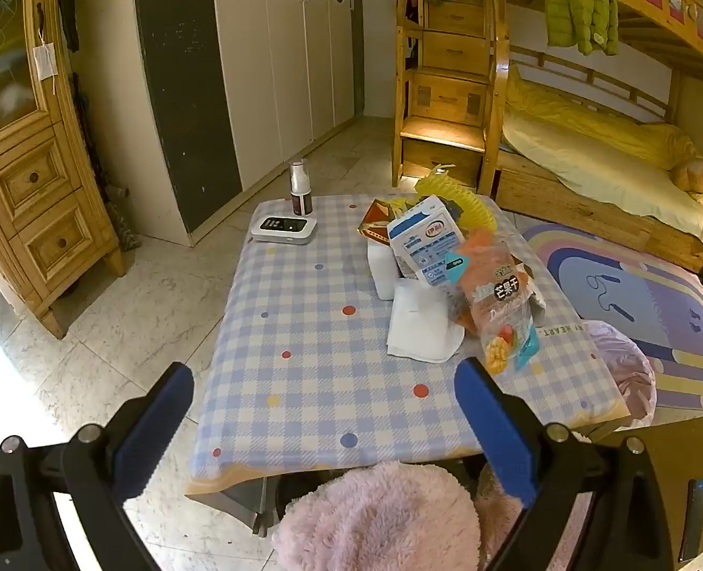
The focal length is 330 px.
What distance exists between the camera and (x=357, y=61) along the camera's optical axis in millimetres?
2202

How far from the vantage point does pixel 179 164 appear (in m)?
0.996

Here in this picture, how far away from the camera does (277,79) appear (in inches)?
53.71

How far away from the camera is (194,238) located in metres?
1.194

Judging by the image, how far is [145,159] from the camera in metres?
0.947

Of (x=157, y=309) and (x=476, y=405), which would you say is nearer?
(x=476, y=405)

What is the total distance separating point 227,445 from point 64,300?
1246 mm

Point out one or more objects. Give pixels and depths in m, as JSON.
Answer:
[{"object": "small bottle", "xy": [300, 188], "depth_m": 0.506}, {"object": "white tissue", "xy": [422, 326], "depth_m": 0.338}, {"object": "low counter", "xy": [302, 368], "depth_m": 0.319}, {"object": "blue-and-white carton", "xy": [424, 241], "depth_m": 0.319}, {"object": "pale wardrobe", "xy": [272, 52], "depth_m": 1.247}]

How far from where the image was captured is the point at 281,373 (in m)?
0.314

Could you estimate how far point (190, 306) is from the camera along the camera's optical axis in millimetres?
961

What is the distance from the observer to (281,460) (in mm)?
245

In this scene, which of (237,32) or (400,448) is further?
(237,32)

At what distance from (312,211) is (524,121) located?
1.443 metres

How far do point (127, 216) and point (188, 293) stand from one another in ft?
1.925

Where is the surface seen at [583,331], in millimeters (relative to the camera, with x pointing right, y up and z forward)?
(312, -62, 351)

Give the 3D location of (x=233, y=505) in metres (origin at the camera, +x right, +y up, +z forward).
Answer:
(-0.164, -0.326, 0.376)

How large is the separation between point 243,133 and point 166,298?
2.600ft

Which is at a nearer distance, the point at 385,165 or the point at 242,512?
the point at 242,512
